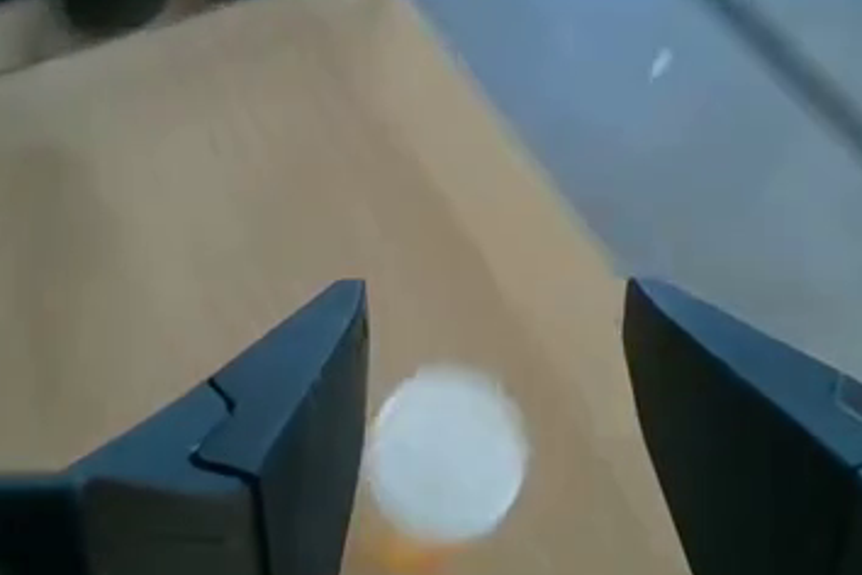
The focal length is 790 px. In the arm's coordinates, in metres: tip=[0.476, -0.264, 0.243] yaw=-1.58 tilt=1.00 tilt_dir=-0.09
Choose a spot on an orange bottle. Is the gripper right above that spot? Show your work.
Orange bottle: pixel (437, 469)
Going straight down, the gripper lands at: (472, 394)
Error right in the picture ≈ -0.006 m
Error up in the picture ≈ -0.013 m
Picture right, in the arm's axes = (cos(yaw), sin(yaw)) = (cos(-1.58), sin(-1.58)) = (-0.009, -1.000)
Picture up, in the arm's axes = (-sin(yaw), cos(yaw)) = (1.000, -0.009)
Move = error right × picture right + error up × picture up = -0.006 × (-0.009, -1.000) + (-0.013) × (1.000, -0.009) = (-0.013, 0.006) m
Target = tip + move = (0.476, -0.264) + (-0.013, 0.006) = (0.463, -0.258) m
Length of the move = √((-0.013)² + 0.006²) = 0.014 m
Lined up (within 0.02 m)? 0.014 < 0.02, so yes
